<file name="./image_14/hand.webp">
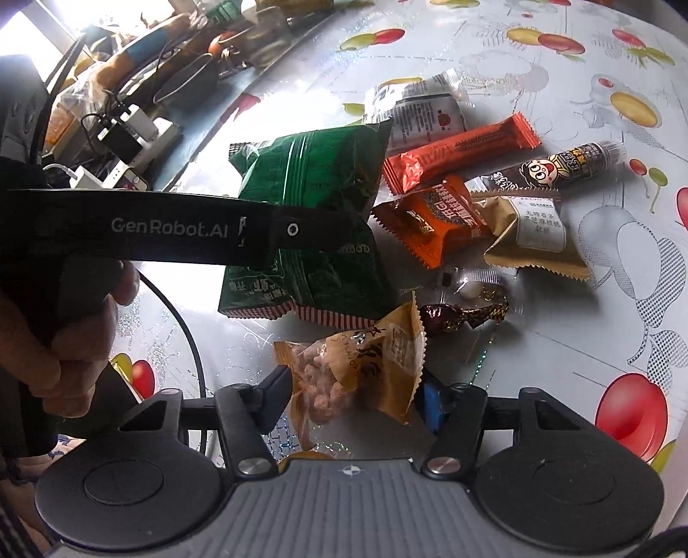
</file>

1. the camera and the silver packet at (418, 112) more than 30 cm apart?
no
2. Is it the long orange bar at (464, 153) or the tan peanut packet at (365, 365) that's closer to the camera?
the tan peanut packet
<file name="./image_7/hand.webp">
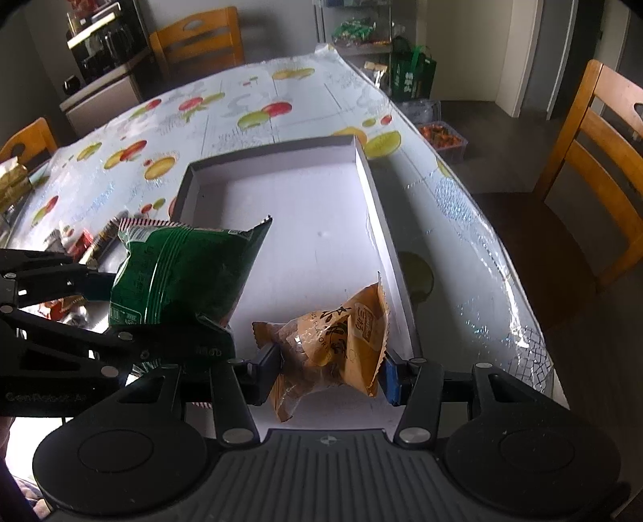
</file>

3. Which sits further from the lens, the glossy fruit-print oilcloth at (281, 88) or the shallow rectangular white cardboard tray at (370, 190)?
the glossy fruit-print oilcloth
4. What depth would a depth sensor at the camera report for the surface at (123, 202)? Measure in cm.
about 34.9 cm
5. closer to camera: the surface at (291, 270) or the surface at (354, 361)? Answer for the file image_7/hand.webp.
the surface at (354, 361)
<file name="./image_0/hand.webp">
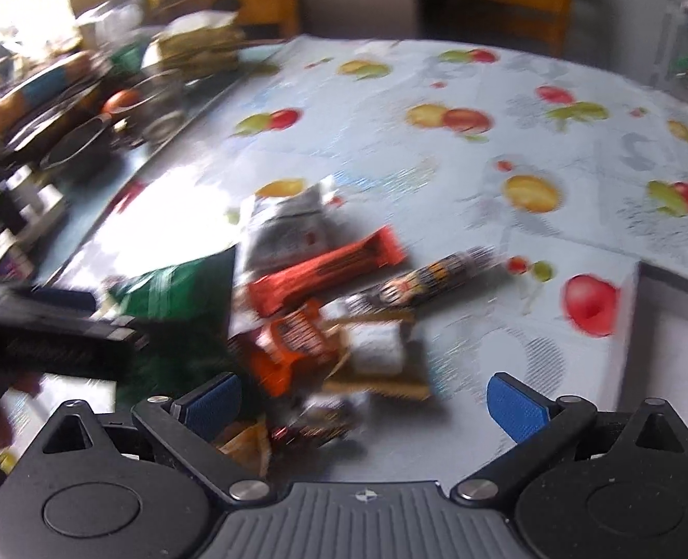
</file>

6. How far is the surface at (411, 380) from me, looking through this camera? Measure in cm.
about 22.0 cm
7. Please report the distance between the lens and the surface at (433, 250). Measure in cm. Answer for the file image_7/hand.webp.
about 24.4 cm
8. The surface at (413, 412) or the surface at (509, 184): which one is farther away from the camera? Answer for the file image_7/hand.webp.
the surface at (509, 184)
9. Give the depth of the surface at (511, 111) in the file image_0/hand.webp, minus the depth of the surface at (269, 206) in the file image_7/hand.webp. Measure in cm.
11.0 cm
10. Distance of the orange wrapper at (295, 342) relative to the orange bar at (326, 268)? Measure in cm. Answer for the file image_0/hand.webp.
about 6.7 cm
